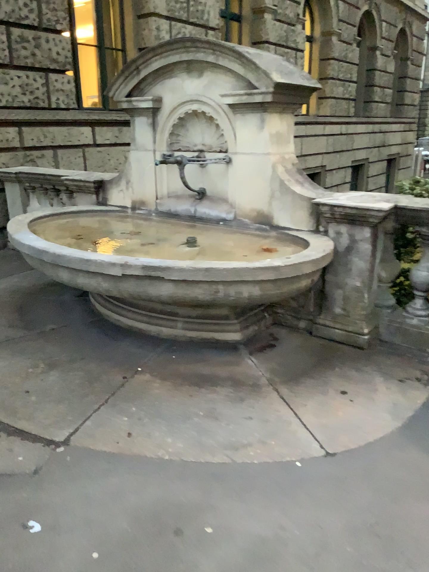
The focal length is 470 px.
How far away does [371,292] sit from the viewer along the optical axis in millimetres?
3457

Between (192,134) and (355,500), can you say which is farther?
(192,134)

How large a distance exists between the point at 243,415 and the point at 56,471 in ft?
3.38

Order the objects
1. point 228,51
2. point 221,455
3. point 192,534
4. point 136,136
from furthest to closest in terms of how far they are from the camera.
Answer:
point 136,136 → point 228,51 → point 221,455 → point 192,534

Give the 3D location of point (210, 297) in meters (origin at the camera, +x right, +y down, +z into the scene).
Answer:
(-0.02, 0.11, 2.88)

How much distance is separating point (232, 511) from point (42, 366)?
179 centimetres

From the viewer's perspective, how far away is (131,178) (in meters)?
4.59

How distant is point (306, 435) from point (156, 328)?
1531mm

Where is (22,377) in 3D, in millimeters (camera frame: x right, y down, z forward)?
(-1251, 640, 3088)

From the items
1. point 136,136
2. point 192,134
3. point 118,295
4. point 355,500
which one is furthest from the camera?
point 136,136

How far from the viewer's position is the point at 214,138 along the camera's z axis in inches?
157

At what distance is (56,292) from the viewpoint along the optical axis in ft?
15.1

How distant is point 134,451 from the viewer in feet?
7.85

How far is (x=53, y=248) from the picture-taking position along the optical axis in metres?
3.23

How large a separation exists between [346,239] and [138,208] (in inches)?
84.0

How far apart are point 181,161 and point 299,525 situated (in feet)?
10.0

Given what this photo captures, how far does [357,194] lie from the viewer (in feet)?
11.2

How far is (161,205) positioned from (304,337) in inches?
72.6

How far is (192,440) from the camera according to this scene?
2.48 metres

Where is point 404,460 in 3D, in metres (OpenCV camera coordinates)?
(0.94, 0.89, 2.32)

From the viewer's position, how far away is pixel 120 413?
2699 mm

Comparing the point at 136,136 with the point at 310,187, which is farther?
the point at 136,136
